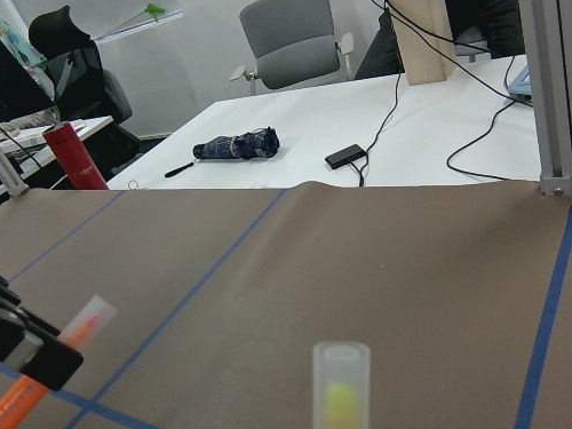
What's the depth to point (86, 124)? Roughly is fine. Write numbers in words.

Two hundred sixteen centimetres

What depth would a depth sensor at the camera report for point (311, 52)? Roughly is fine. Write numbers in words.

Two hundred fifty-four centimetres

I wonder if point (237, 379) is further away from the camera than point (454, 134).

No

Give an estimate of the distance between point (566, 254) and point (237, 379). Roughly is fine. Write numbers in words.

Thirty-three centimetres

depth of point (431, 48)
Roughly is fine. Write numbers in words.

One hundred eighteen centimetres

Distance from point (558, 206) to point (311, 52)? Roughly is fine. Write numbers in words.

Two hundred fifteen centimetres

Could you estimate how far point (566, 254) is from the camera? Roughly is fine. Write numbers in words.

Forty-eight centimetres

